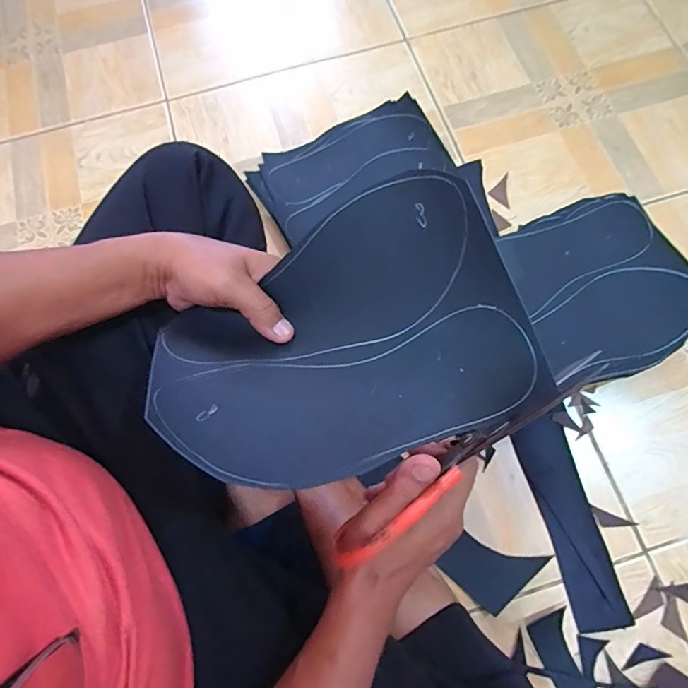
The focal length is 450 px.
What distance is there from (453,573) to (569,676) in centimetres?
14.6

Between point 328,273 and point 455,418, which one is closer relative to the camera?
point 455,418

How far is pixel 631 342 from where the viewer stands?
491 millimetres

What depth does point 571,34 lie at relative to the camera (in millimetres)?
720

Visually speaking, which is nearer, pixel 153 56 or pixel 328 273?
pixel 328 273

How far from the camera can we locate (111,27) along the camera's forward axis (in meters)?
0.750

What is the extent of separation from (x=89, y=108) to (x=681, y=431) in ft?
3.163

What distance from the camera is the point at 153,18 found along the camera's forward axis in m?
0.751

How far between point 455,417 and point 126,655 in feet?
0.812

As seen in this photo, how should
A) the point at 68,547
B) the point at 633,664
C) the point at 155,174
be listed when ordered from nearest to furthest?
the point at 68,547, the point at 155,174, the point at 633,664

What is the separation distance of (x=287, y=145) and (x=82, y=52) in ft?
1.302

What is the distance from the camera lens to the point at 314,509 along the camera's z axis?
43.4cm

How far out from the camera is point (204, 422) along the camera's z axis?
273mm

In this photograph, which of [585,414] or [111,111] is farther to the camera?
[111,111]

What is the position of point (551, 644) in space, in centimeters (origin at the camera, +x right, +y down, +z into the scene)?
(21.4, 31.1, 46.2)

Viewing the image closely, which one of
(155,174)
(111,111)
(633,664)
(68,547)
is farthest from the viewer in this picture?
(111,111)

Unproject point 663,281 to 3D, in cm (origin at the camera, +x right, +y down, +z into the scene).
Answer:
(35.6, -7.0, 49.9)

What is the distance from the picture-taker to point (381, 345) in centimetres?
31.6

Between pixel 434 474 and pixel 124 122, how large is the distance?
0.723 metres

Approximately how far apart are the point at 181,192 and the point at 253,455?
26.0cm

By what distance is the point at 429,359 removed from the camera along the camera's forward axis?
305mm

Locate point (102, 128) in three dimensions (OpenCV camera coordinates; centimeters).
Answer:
(-37.7, -33.5, 69.6)

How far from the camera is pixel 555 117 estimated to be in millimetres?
670
